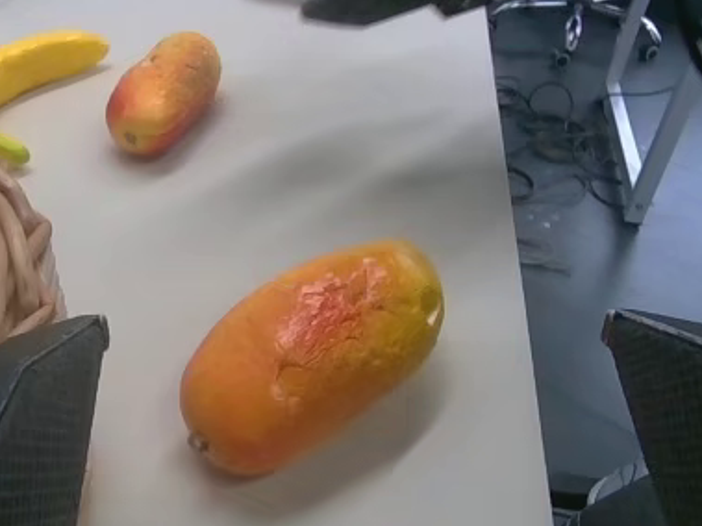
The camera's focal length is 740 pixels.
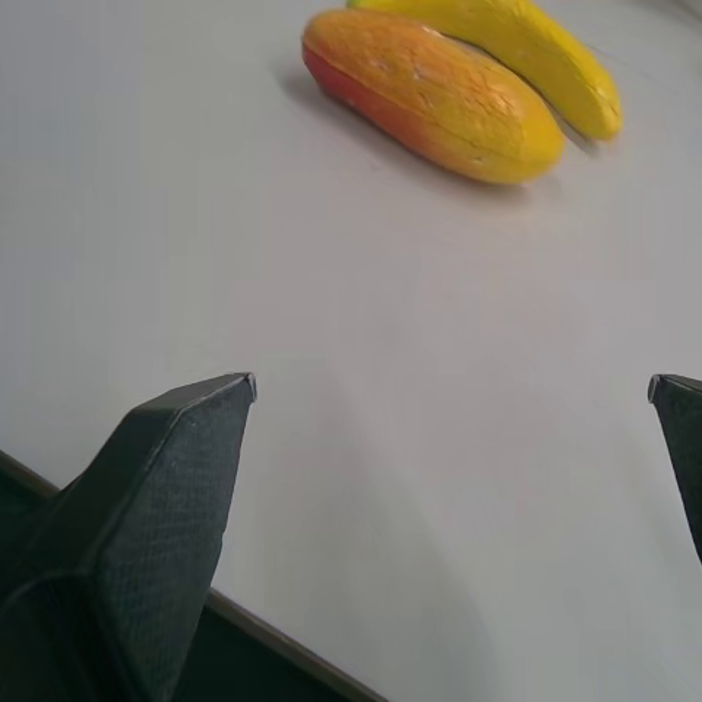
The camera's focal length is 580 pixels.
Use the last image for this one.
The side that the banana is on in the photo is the right.
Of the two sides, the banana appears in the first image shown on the left.
